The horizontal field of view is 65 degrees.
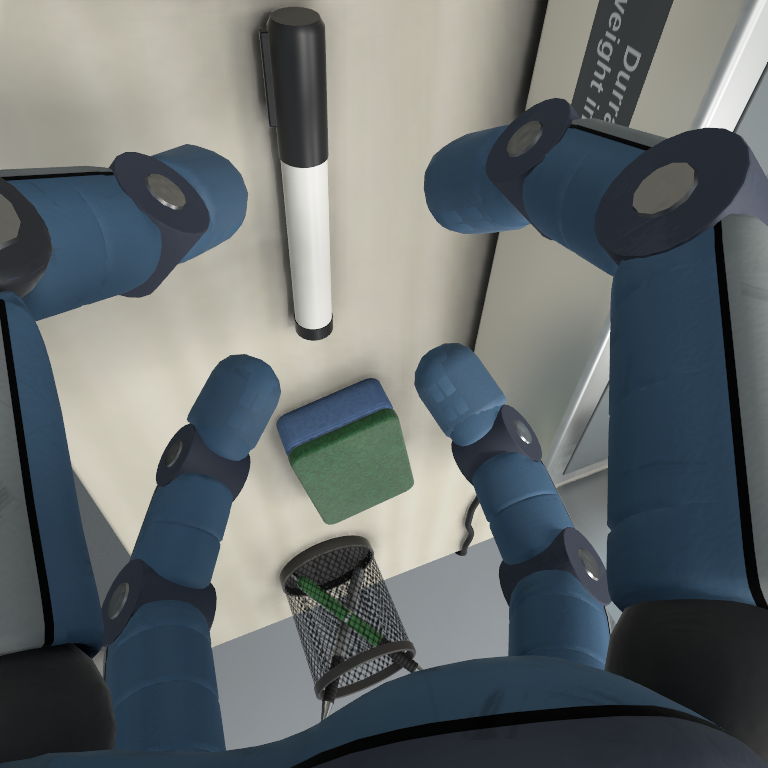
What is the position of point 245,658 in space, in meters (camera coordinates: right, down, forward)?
(-0.493, 0.977, 2.146)

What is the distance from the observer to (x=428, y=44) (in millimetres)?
217

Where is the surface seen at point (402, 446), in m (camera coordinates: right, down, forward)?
(0.011, 0.037, 0.357)

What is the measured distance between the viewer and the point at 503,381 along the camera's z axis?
33.1cm

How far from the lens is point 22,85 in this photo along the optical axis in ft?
0.582

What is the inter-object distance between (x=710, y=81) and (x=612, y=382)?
14.5 centimetres

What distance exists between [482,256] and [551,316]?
2.37 inches

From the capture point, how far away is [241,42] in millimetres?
192

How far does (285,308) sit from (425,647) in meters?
2.167

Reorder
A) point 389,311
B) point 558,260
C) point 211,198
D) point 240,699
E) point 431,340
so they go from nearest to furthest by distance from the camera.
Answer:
point 211,198
point 558,260
point 389,311
point 431,340
point 240,699

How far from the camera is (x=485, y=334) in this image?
33.5 cm

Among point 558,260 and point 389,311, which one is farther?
point 389,311

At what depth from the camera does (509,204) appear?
0.102 meters

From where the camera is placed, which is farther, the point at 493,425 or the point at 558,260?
the point at 558,260

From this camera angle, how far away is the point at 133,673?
0.105 meters

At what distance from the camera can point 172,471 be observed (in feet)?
0.454

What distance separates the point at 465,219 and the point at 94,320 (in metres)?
0.190

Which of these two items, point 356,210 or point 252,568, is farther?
point 252,568

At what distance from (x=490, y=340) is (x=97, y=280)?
27.0 centimetres

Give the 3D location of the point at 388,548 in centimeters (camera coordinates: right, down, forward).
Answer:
(0.4, 15.0, 55.1)

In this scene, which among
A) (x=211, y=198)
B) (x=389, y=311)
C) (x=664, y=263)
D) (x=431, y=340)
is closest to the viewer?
(x=664, y=263)

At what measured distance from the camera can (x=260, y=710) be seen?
2.043 metres

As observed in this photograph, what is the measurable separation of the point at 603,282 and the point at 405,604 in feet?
7.364
